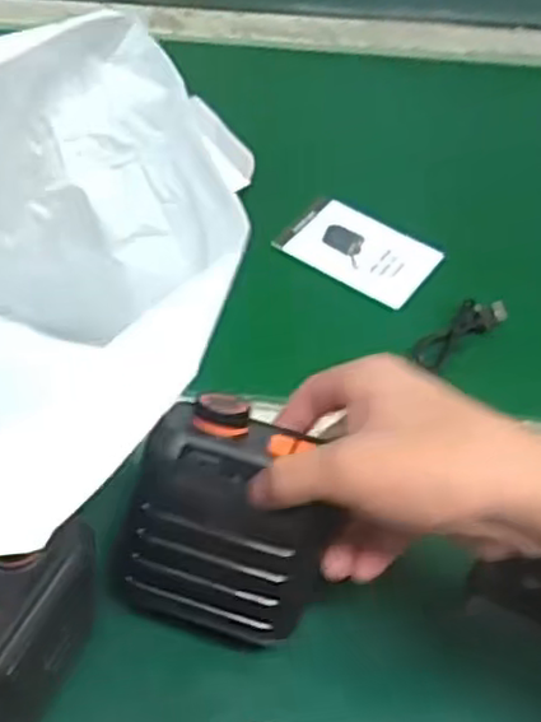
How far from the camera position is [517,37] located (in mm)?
846

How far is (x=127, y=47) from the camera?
17.2 centimetres

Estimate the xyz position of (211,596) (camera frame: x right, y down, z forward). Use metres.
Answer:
(-0.026, 0.108, 0.361)

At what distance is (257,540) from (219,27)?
0.567m

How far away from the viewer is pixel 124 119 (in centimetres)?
17.6

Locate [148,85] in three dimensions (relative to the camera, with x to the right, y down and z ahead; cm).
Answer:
(-2.6, -5.4, 17.4)

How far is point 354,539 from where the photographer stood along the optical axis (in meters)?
0.365

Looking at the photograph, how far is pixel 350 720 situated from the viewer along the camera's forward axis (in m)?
0.391

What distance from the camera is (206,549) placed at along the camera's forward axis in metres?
0.353

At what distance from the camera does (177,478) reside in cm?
34.8

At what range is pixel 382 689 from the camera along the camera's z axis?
394 mm

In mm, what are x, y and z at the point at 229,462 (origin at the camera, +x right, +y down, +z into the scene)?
(-18, 45, 349)

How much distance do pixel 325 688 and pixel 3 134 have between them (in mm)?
309

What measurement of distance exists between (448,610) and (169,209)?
0.282 metres

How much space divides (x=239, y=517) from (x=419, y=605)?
11.0 centimetres

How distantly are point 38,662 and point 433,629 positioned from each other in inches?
7.55

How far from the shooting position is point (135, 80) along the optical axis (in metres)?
0.174
